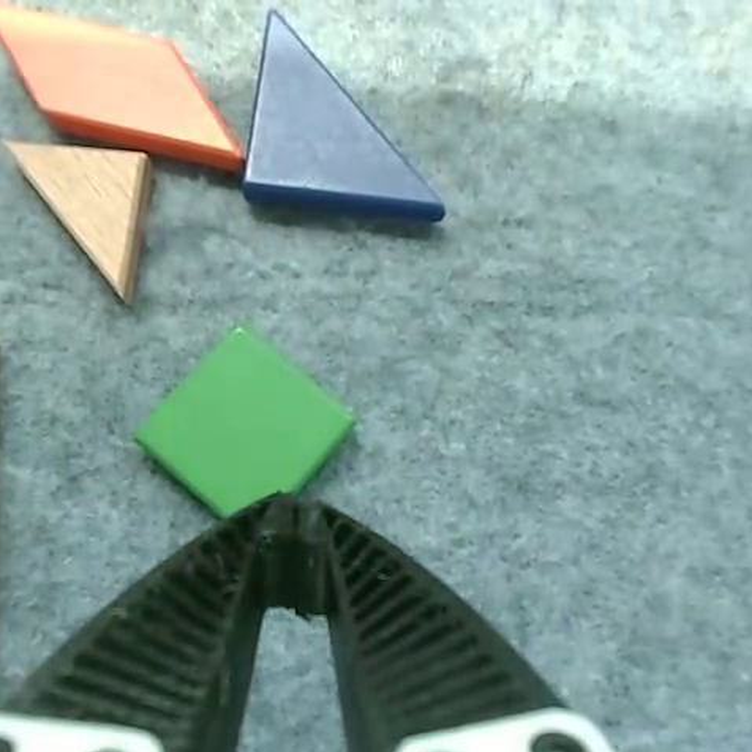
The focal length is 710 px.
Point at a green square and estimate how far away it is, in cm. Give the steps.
Location: (245, 421)
Edges: (192, 491), (298, 368)
Span in pixels = √((298 − 192)² + (491 − 368)²) = 162 px
Physical span ≈ 3.5 cm
Distance = focal length × physical span / span in pixels = 710 × 3.5 / 162 = 15.3 cm
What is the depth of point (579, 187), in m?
0.179
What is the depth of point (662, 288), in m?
0.176
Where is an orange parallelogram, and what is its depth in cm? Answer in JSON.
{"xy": [114, 87], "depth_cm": 17.0}
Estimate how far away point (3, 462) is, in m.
0.164
